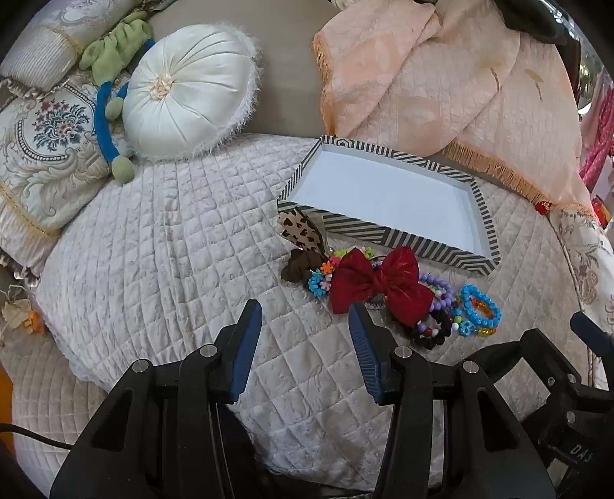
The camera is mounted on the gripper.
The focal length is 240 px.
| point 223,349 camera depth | 3.1 inches |
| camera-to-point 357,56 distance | 14.0 inches |
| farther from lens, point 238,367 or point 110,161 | point 110,161 |
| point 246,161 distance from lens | 17.6 inches |
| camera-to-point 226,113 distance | 16.3 inches |
